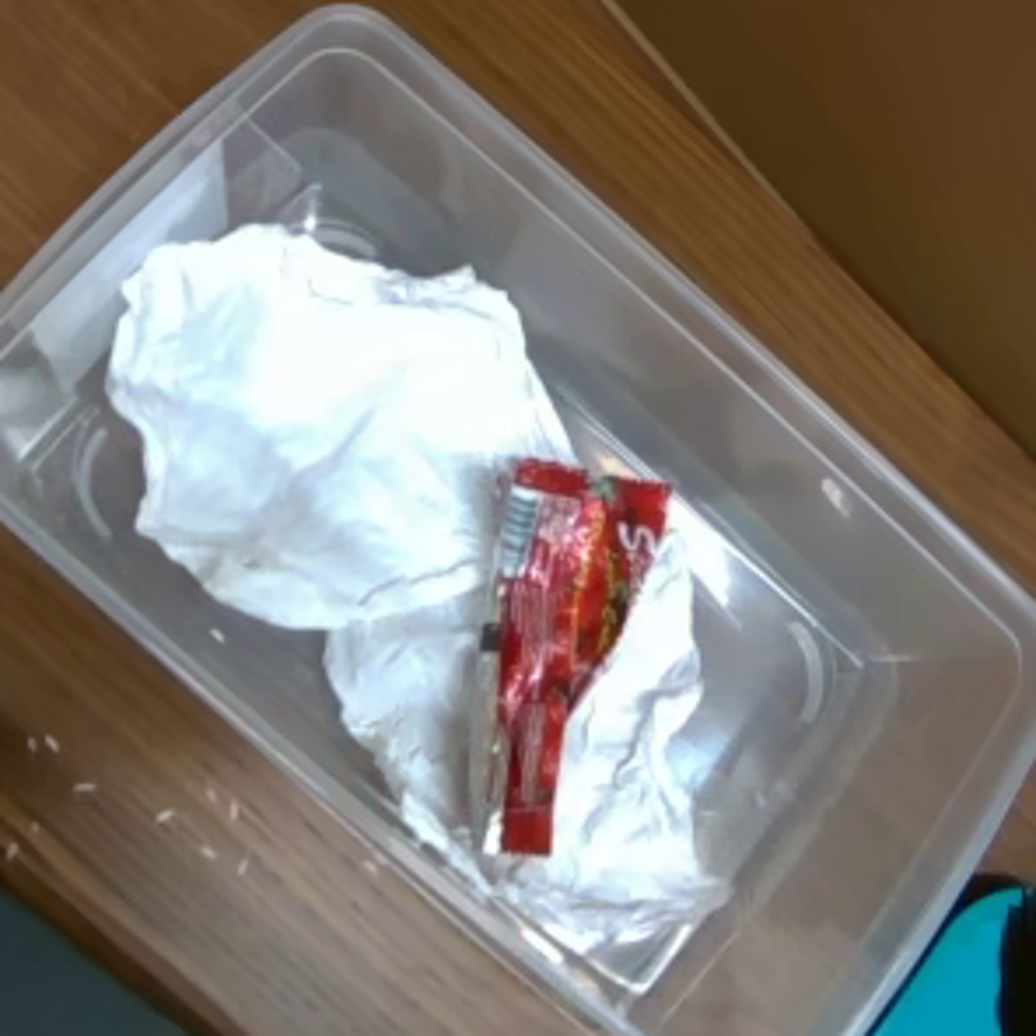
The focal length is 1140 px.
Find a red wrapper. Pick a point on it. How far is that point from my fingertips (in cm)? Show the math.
Where the fingertips would meet: at (454, 927), depth: about 9.5 cm
Red wrapper: at (582, 523), depth: about 40.1 cm
Forward = object depth - fingertip depth = 40.1 - 9.5 = 30.6 cm
Right of the fingertips: about 4.2 cm
Down from the fingertips: about -3.4 cm
Distance = sqrt(forward^2 + right^2 + down^2) = sqrt(30.6^2 + 4.2^2 + (-3.4)^2) = 31.1 cm
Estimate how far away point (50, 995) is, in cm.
37.1
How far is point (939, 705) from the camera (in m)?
0.408
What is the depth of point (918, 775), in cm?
40.2
